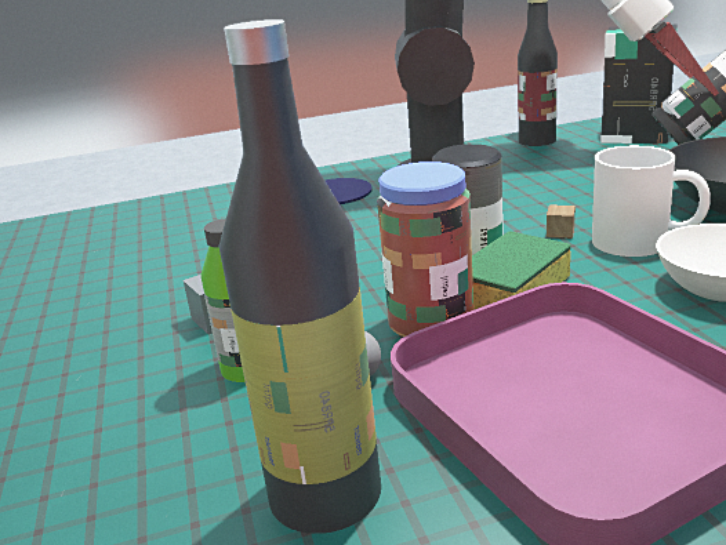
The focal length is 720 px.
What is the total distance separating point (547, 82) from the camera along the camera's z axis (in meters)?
1.095

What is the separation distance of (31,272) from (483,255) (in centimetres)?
54.3

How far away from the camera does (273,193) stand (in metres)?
0.373

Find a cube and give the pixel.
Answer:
(561, 221)

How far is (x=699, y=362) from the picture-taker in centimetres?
55.7

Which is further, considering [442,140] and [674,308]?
[442,140]

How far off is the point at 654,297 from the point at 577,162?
1.369 feet

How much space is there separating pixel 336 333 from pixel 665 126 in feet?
2.323

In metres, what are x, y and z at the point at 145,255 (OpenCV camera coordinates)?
(-0.265, -0.020, 0.887)

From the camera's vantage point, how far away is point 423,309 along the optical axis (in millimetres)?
623

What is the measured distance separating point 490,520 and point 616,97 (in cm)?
81.5

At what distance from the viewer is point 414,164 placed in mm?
637

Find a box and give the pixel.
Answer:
[634,90]

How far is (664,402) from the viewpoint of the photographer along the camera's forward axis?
1.748 feet

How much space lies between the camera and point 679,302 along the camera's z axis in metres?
0.664

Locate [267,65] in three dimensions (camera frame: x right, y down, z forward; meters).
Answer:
(-0.047, -0.102, 0.355)

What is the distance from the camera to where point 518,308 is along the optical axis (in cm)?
64.6
